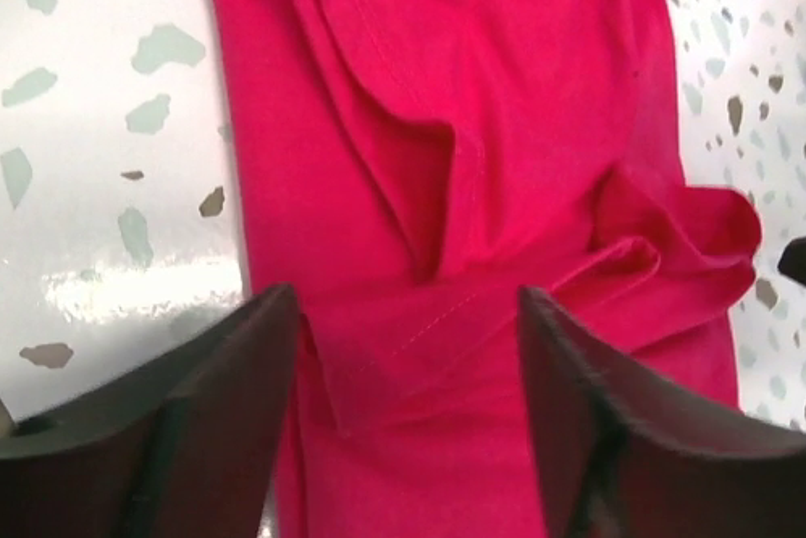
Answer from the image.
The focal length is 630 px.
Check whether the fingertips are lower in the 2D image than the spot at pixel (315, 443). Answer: No.
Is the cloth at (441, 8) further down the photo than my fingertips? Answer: No.
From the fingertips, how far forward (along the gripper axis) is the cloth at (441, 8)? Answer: Depth-wise, along the approach, the cloth at (441, 8) lies in front of the fingers by 132 millimeters.
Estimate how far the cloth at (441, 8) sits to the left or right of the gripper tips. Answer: Centering the tool tip on the cloth at (441, 8) calls for a sideways translation of 10 millimeters right.
